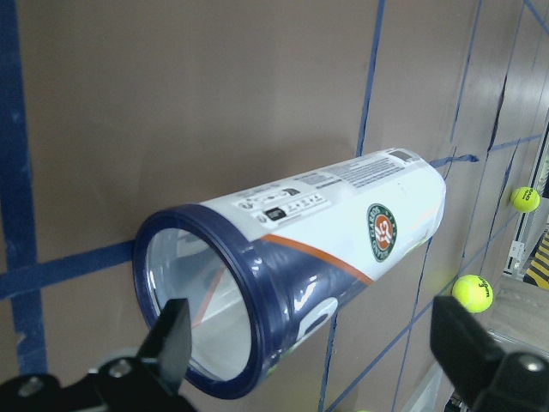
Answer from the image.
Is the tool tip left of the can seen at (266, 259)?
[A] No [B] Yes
[A]
